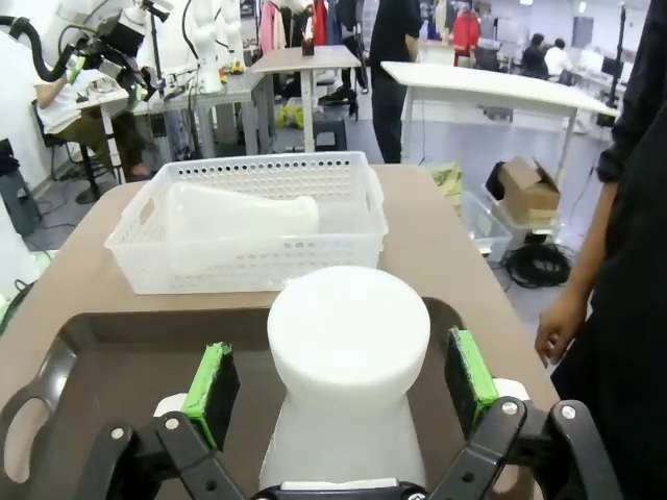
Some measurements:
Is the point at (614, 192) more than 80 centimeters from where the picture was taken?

No.

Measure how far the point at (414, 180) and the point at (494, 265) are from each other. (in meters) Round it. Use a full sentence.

The distance of the point at (414, 180) from the point at (494, 265) is about 1.48 meters.

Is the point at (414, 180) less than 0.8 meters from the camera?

Yes.

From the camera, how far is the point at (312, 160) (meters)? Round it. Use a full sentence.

The distance between the lens and the point at (312, 160) is 0.50 meters.

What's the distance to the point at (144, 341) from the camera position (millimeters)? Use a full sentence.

The camera is separated from the point at (144, 341) by 326 millimeters.

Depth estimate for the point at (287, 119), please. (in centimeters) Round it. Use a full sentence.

The depth of the point at (287, 119) is 375 centimeters.

